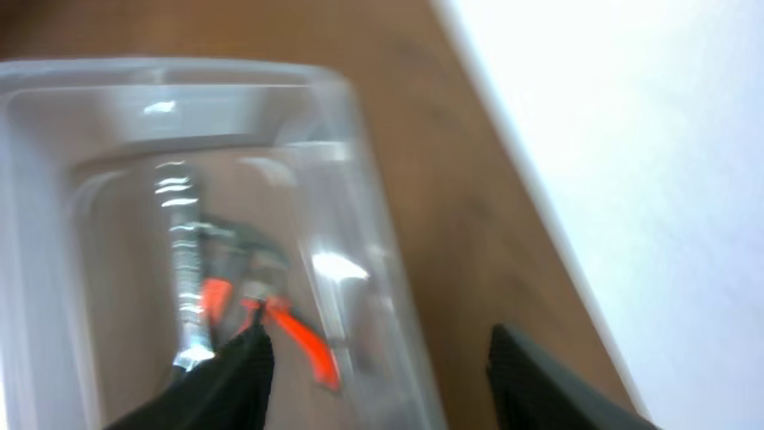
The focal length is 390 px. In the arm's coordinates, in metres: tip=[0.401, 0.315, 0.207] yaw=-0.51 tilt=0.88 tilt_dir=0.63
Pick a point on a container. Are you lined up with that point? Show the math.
Container: at (253, 120)
Where the gripper would land if lowered straight down: (244, 355)
Error right in the image ≈ -0.020 m (as if seen from straight overhead; perspective puts the point's pixel right of the landing spot)
Error up in the image ≈ 0.161 m
Image right, in the arm's axes = (cos(yaw), sin(yaw)) = (cos(-0.51), sin(-0.51)) = (0.873, -0.488)
Image up, in the arm's axes = (-sin(yaw), cos(yaw)) = (0.488, 0.873)
Move = error right × image right + error up × image up = -0.020 × (0.873, -0.488) + 0.161 × (0.488, 0.873) = (0.061, 0.150) m
New position = tip + move = (0.401, 0.315) + (0.061, 0.150) = (0.462, 0.465) m
Distance to move = √(0.061² + 0.150²) = 0.162 m
Lined up (within 0.02 m)? 0.162 ≥ 0.02, so no
